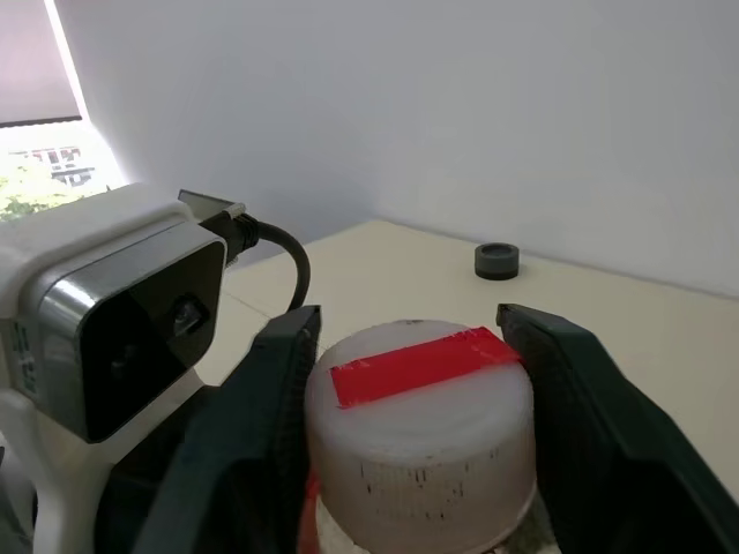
measured distance the spot at 525,394 to the cap located at 422,443 - 20 mm
measured depth of the cap located at 422,443 - 68 mm
the spot at 568,254 depth from viewpoint - 631 mm
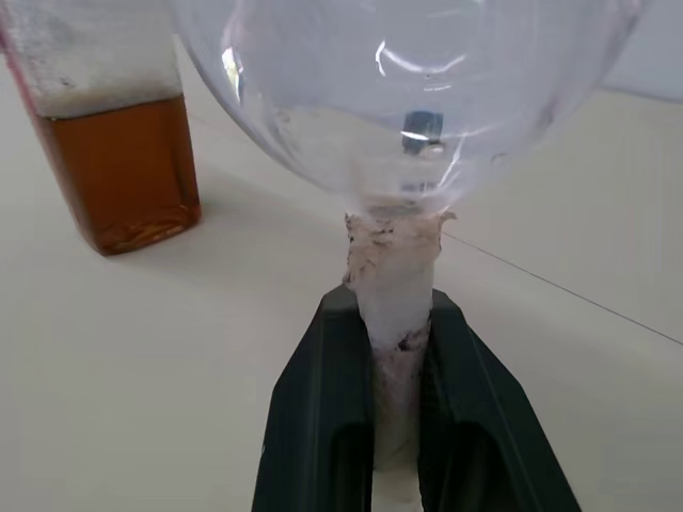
measured distance the spot at 46,82 to the spot at 425,294 - 155 mm
measured depth of the spot at 304,83 - 94 mm
the spot at 46,82 depth from viewpoint - 145 mm
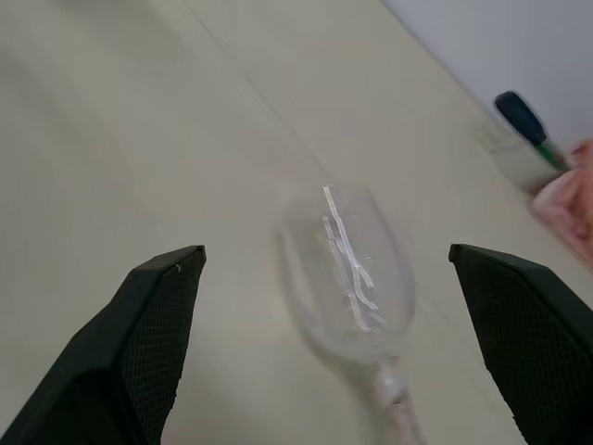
measured distance the spot at 246,82 to the spot at 327,238 - 151 mm
measured depth of the spot at 375,318 - 218 mm
the spot at 327,238 depth from viewpoint - 243 mm
